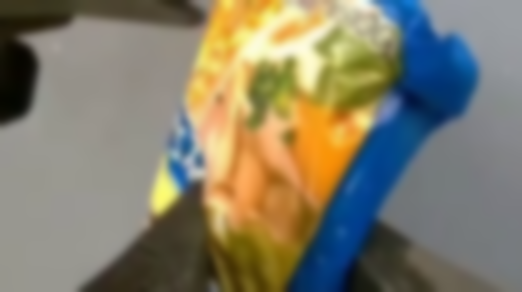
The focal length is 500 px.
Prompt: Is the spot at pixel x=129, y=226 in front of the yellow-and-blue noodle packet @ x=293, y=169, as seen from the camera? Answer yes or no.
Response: no

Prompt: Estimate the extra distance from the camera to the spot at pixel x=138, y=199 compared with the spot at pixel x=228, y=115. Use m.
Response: approx. 0.153 metres

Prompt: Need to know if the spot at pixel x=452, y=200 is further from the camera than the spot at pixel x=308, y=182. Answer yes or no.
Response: yes

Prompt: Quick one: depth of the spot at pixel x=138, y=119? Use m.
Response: approx. 0.270 metres

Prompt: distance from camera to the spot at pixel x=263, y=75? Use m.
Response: approx. 0.085 metres

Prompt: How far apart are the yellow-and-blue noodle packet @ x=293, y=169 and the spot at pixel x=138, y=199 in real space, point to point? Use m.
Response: approx. 0.178 metres

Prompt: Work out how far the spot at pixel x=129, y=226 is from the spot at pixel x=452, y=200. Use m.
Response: approx. 0.148 metres

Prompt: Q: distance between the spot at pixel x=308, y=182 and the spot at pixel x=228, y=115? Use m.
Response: approx. 0.021 metres

